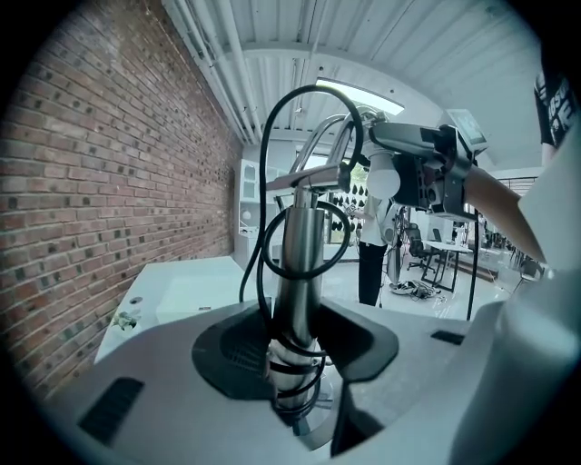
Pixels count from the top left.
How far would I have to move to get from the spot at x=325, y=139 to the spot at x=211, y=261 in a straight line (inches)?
127.6 in
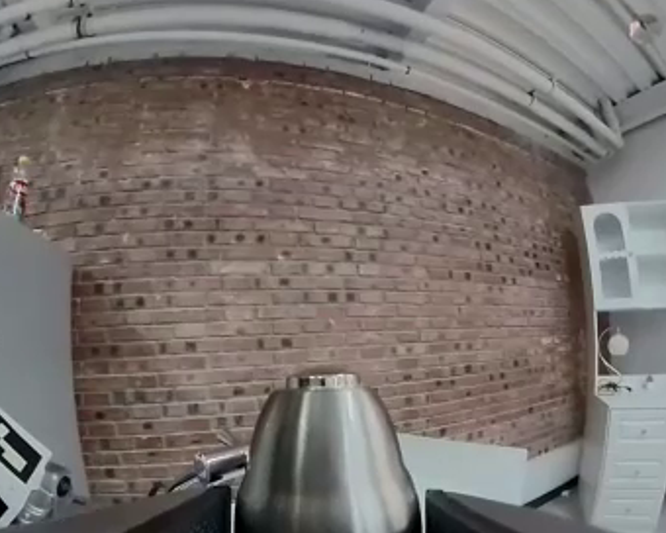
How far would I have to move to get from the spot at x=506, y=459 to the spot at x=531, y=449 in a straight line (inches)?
44.1 in
